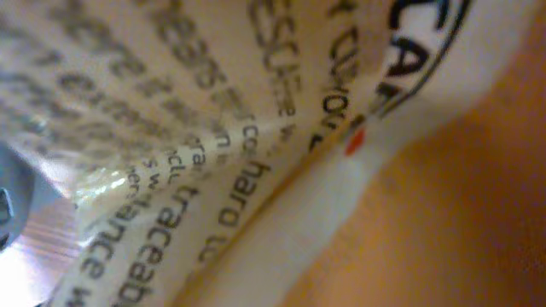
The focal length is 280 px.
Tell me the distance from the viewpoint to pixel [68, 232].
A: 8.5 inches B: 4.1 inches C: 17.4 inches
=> A
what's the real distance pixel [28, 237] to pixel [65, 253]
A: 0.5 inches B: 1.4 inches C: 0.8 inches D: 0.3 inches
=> B
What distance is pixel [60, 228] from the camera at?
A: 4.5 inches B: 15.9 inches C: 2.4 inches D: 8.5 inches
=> D
